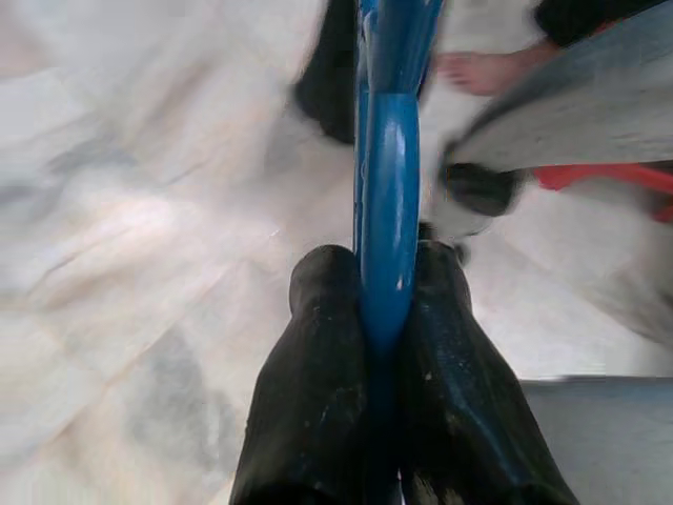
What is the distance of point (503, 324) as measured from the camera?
0.781 metres

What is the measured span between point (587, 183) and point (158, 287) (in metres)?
0.874

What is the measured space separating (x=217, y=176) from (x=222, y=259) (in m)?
0.154

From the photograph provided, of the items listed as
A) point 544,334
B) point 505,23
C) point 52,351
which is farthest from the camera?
point 505,23

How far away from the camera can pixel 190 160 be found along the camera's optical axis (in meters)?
0.753

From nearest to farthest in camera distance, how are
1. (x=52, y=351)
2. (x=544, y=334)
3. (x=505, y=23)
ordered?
1. (x=52, y=351)
2. (x=544, y=334)
3. (x=505, y=23)

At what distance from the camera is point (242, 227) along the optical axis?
739 millimetres

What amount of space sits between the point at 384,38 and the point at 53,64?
3.233 ft

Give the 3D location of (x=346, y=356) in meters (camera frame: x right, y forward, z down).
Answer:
(0.001, 0.062, 0.014)

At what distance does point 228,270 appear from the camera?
71.9 centimetres

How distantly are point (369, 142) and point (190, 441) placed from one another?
2.311 feet

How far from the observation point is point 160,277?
2.296 feet

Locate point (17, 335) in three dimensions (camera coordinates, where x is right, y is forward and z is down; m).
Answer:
(-0.500, 0.652, 0.120)

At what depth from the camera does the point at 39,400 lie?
25.16 inches

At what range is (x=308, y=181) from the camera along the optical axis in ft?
2.569

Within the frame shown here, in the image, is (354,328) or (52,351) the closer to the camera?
(354,328)

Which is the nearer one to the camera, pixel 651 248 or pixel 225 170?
pixel 225 170

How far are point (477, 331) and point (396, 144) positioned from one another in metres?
0.032

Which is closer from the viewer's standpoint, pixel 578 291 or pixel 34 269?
pixel 34 269

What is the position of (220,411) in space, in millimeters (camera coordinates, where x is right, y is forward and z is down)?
(-187, 673, 247)

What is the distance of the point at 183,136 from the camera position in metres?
0.766

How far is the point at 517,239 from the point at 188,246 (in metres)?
0.627

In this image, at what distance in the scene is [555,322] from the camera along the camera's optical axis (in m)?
0.812
